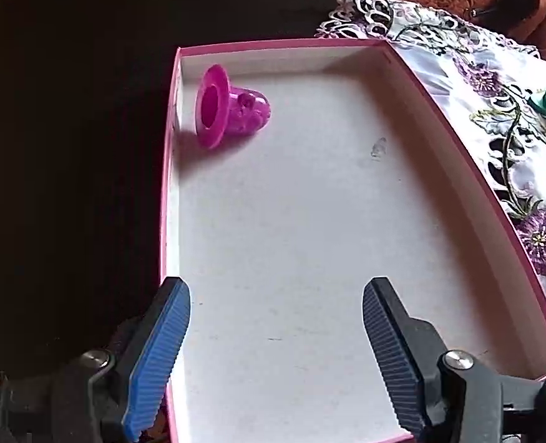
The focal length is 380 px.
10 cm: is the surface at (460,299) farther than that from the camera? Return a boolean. true
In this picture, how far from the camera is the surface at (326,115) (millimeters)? around 283 mm
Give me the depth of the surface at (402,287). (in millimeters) around 201 mm
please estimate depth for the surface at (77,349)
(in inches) around 7.0 in
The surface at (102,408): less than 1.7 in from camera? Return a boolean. false
